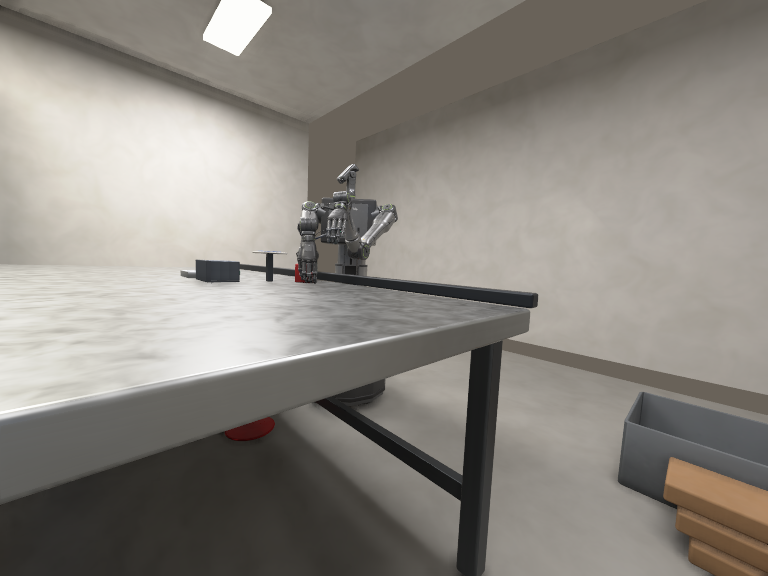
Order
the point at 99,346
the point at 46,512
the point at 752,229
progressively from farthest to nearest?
the point at 752,229
the point at 46,512
the point at 99,346

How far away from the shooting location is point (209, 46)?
3.452 metres

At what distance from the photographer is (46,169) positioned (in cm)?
328.9

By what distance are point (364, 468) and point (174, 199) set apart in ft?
14.148

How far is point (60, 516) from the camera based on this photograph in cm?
110.8

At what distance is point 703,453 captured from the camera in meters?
1.201

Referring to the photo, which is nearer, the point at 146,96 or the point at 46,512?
the point at 46,512

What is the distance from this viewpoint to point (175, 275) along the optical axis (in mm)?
1601

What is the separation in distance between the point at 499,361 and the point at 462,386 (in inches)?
65.78

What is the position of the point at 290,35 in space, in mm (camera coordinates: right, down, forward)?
(-987, -2665, 3227)

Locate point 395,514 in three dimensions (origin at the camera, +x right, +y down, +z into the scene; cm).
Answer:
(4.4, 87.4, 117.9)

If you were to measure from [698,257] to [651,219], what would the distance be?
51.4 cm

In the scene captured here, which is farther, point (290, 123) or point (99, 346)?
point (290, 123)

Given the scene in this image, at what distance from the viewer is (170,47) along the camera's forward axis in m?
3.497

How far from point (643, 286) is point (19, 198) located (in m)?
6.478

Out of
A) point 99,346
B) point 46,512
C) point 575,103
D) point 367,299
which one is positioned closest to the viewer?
point 99,346

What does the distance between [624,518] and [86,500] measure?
2103mm

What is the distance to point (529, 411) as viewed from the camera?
2.069 m

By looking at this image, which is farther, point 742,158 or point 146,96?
point 146,96

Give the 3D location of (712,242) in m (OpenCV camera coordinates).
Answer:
(2.940, -0.407, 2.736)

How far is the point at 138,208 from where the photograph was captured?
151.47 inches

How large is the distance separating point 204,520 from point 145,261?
12.822 feet

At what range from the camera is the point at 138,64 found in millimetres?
3722
